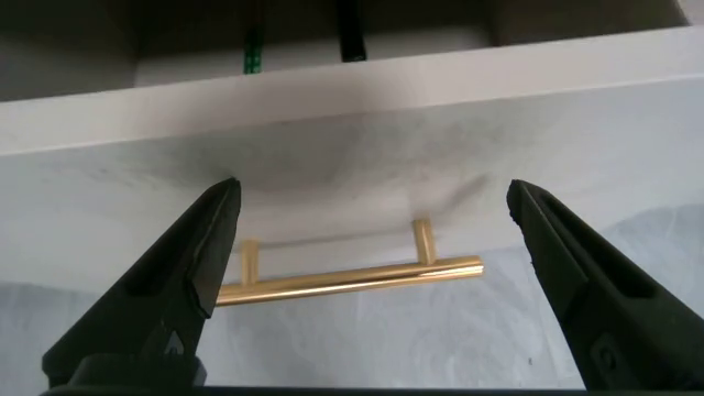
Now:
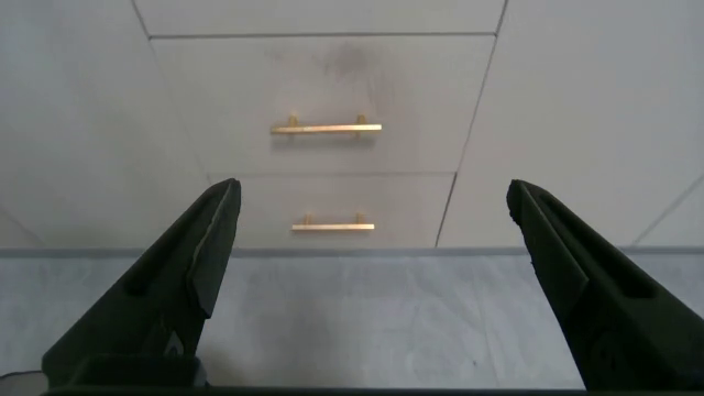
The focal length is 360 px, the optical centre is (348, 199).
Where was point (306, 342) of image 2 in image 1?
[326, 355]
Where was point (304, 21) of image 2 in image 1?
out of view
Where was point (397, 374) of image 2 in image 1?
[440, 383]
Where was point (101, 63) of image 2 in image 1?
out of view
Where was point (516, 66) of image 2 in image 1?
out of view
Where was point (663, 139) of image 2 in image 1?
out of view
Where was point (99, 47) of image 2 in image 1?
out of view
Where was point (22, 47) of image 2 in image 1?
out of view
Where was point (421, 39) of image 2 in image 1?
out of view
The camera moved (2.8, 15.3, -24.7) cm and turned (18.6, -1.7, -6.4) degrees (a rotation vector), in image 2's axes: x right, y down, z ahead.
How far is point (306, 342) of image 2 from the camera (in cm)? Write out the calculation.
In image 1: (326, 355)
Lens distortion: small
Corrected for the turn = (326, 355) rotated by (-18.6, 1.7, 6.4) degrees = (304, 518)
Disparity in y = 518 - 342 = 176 px
Pixels from centre = 518 - 199 = 319 px
Depth = (focal length * move down - pixels from centre * move ahead) / disparity = (360 * 15.3 - 319 * (-24.7)) / 176 = (5508 - (-7879.3)) / 176 = 13387.3 / 176 = 76.1 cm
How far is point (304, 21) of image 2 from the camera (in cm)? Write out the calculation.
In image 1: out of view, so can't triangulate
Depth: about 43.5 cm
